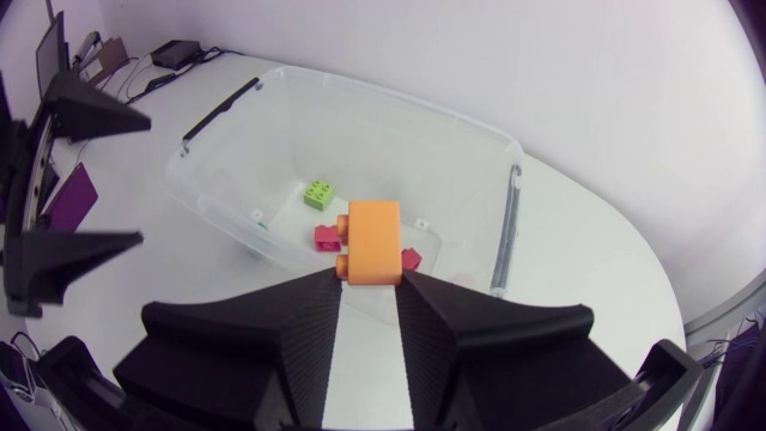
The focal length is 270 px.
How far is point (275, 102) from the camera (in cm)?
28.6
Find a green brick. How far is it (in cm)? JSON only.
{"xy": [317, 195], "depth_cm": 36.0}
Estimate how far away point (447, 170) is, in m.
0.28
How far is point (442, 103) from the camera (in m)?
0.52
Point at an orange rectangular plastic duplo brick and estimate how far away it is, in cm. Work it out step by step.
Pixel: (371, 265)
Opposite edges: (369, 201), (369, 284)
Size in the image = 284 - 201 = 83 px
Real size ≈ 3.2 cm
Depth = focal length × real size / size in the image = 270 × 3.2 / 83 = 10.4 cm
